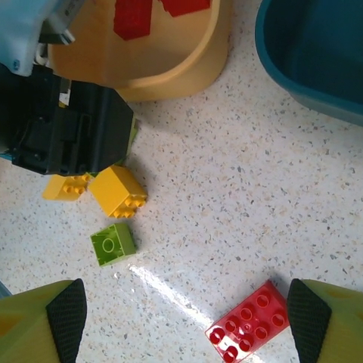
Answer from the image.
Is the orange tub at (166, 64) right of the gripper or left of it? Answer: left
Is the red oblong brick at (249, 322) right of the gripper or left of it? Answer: right
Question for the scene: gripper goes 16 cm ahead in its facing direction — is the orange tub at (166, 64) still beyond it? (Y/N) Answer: Y
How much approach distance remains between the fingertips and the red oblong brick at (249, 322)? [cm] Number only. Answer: 8.3
